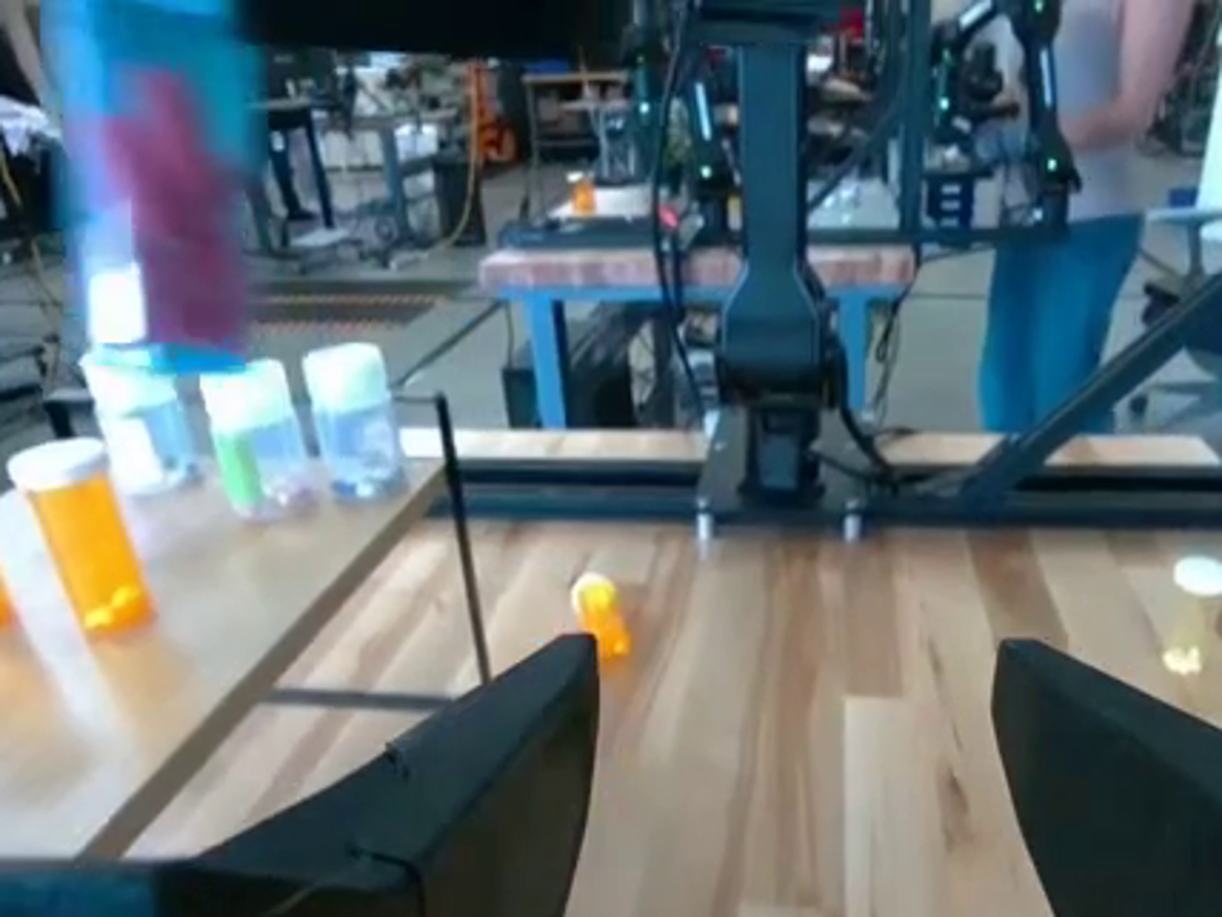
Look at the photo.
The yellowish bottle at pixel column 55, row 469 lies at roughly 29.6cm from the camera.
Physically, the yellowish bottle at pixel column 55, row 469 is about 6.6cm in length.
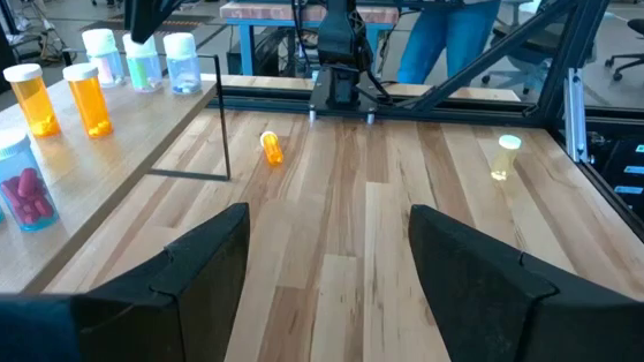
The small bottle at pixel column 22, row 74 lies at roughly 31.6cm from the camera.
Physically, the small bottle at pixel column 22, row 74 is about 6.5cm in length.
